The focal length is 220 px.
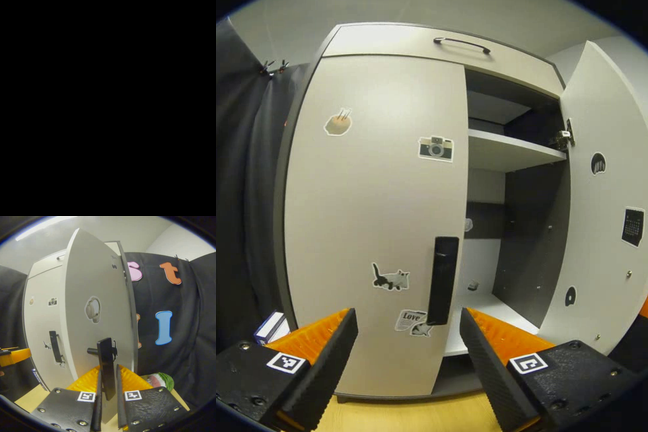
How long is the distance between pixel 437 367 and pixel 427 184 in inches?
14.86

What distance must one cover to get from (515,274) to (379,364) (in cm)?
41.2

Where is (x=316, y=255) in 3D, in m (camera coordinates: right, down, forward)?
(-0.151, 0.060, 0.244)

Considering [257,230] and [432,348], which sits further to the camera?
[257,230]

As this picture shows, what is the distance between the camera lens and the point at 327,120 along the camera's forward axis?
23.7 cm

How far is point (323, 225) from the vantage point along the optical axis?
0.245 meters

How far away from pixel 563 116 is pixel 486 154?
0.699 ft

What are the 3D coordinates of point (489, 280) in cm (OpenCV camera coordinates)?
(18.7, 23.0, 62.7)

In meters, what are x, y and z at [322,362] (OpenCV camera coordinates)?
(-0.048, 0.077, 0.065)

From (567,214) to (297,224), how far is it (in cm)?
46.6

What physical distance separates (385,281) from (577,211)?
0.360 metres

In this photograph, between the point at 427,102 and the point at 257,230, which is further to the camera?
the point at 257,230

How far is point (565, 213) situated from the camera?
369 mm

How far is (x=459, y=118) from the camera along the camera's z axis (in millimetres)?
284

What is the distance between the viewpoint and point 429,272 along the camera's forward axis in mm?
283

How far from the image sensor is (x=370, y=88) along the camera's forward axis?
24.9 centimetres

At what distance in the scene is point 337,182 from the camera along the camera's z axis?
247 mm

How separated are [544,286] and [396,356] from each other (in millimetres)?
344

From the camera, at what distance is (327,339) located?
89mm

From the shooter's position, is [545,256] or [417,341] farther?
[545,256]

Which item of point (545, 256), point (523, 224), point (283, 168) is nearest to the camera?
point (283, 168)

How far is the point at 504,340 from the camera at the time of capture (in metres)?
0.095

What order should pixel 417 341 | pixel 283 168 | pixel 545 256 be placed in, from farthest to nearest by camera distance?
pixel 545 256
pixel 417 341
pixel 283 168
